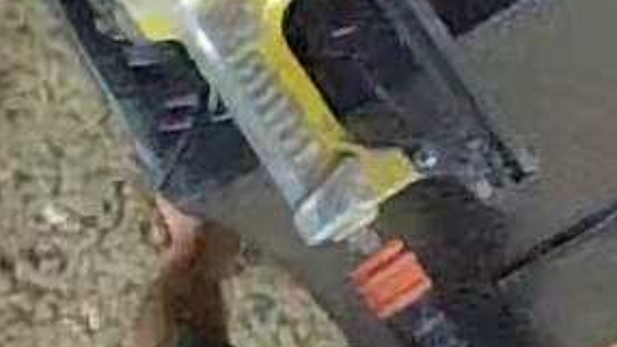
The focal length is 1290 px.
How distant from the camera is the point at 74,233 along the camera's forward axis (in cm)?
144.8

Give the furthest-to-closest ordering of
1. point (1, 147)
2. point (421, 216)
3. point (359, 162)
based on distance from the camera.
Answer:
point (1, 147)
point (421, 216)
point (359, 162)

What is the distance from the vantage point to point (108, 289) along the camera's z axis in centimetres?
146.8

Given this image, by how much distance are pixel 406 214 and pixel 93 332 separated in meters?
0.559

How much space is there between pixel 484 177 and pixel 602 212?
1.766 ft

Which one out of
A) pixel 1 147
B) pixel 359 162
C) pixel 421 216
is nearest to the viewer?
pixel 359 162

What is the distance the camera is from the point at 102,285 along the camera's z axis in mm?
1466

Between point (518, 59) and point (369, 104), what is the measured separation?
0.462 meters

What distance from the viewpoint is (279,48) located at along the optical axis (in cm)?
57.5

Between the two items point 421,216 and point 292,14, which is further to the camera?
point 421,216

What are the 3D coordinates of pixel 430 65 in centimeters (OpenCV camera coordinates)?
(5.3, -4.7, 56.3)

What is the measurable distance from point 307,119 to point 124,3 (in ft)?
0.312

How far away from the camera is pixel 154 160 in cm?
60.9

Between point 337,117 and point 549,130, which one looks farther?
point 549,130

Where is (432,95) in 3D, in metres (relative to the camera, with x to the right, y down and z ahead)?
(0.054, -0.034, 0.564)

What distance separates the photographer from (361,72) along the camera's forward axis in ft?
1.893

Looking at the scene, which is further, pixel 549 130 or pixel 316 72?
pixel 549 130

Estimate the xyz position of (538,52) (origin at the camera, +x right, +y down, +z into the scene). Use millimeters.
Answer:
(181, -95, 1007)

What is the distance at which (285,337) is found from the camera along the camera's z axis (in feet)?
4.802

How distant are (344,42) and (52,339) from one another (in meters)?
0.958

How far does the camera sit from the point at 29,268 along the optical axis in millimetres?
1444

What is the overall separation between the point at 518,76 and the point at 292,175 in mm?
486

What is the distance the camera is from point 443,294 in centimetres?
107.2
